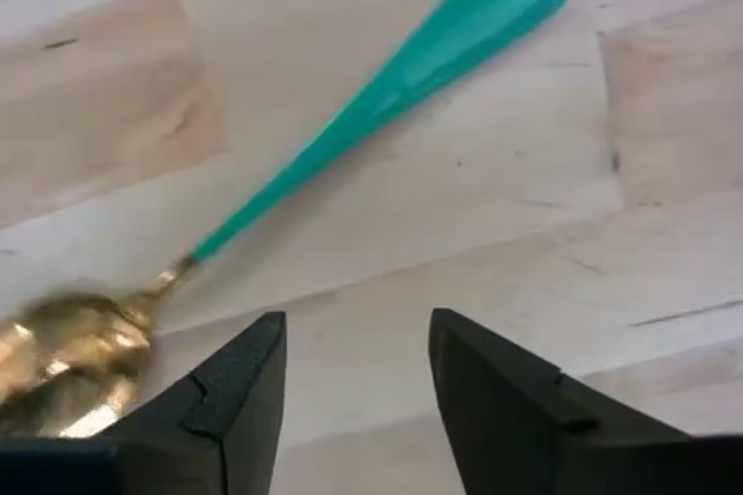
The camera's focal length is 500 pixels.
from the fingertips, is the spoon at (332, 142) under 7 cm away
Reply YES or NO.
YES
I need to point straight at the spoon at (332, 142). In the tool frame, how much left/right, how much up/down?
left: 0.6 cm, then up: 3.7 cm
